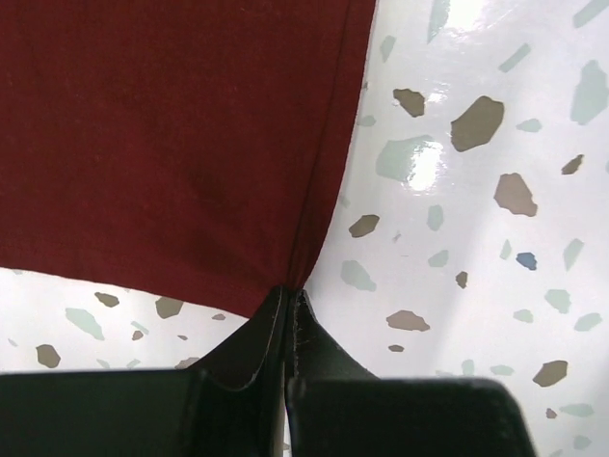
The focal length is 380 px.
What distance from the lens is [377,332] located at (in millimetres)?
186

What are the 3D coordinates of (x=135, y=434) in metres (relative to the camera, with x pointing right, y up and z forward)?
(-0.014, -0.017, 0.030)

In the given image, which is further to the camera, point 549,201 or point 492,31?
point 549,201

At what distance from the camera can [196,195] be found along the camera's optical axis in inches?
6.18

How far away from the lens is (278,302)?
0.122m

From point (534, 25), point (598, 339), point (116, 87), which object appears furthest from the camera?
point (598, 339)

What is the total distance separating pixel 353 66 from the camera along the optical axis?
0.132 m

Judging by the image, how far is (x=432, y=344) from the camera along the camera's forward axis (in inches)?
7.32

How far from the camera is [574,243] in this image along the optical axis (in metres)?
0.154

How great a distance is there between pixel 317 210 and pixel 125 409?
0.128 m

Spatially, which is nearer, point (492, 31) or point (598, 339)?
point (492, 31)

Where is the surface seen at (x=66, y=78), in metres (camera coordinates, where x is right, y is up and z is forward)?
(-0.091, 0.057, 0.143)

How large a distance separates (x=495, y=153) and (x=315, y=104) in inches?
2.80

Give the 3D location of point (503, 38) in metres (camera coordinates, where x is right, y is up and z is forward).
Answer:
(0.067, 0.064, 0.125)

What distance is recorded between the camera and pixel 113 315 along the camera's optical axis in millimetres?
198

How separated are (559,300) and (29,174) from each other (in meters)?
0.241

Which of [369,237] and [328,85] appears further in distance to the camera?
[369,237]

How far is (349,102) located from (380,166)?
28 millimetres

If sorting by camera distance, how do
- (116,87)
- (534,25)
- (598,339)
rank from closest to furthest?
(534,25) < (116,87) < (598,339)

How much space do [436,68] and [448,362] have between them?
14.0 centimetres

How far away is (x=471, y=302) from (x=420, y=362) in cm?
4.4

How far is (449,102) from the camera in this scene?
13.6cm

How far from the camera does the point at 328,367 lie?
7.4 centimetres
